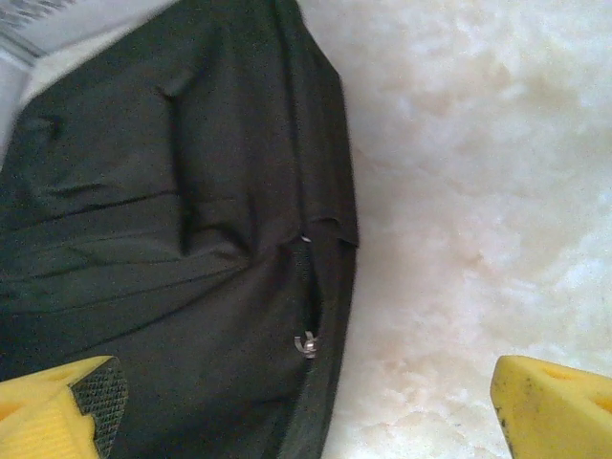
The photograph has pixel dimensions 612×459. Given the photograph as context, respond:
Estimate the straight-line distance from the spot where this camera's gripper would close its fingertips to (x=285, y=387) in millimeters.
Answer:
125

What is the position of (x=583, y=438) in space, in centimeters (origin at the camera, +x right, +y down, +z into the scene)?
(4.8, 3.5, 6.4)

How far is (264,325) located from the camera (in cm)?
22.2

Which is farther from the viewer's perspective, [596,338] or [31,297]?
[31,297]

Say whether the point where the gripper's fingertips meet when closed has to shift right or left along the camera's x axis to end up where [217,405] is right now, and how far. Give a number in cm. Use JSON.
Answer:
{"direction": "left", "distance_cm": 5.3}

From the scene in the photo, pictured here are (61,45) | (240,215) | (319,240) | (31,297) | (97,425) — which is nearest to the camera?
(97,425)

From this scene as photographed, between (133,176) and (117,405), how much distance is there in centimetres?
19.6

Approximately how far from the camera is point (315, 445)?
0.215 m

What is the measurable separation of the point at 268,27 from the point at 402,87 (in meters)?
0.123

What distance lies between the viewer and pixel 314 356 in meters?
0.187

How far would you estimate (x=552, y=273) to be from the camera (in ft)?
0.763

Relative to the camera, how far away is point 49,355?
0.282 meters

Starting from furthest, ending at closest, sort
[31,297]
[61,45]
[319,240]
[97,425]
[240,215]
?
[61,45] → [31,297] → [240,215] → [319,240] → [97,425]

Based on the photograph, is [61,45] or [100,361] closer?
[100,361]

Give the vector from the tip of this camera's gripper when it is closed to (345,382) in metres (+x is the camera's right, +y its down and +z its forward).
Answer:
(0.028, 0.072, 0.175)

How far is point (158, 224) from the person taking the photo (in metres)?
0.237

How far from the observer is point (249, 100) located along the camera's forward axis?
25.8cm

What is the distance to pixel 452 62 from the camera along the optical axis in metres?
0.304

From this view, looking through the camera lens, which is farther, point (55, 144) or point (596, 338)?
point (55, 144)

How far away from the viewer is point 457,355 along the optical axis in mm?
243

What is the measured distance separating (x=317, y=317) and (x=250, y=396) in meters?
0.064

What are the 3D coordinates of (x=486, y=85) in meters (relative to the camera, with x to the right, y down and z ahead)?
(0.138, -0.114, 0.286)

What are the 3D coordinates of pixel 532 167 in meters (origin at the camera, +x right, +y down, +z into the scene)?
(0.155, -0.045, 0.255)

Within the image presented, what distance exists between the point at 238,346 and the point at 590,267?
0.218 m

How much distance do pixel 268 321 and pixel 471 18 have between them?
0.960 ft

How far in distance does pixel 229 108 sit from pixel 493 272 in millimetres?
211

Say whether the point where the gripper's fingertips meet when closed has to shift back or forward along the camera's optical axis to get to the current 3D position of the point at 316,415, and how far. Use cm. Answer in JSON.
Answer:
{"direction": "forward", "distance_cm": 10.4}
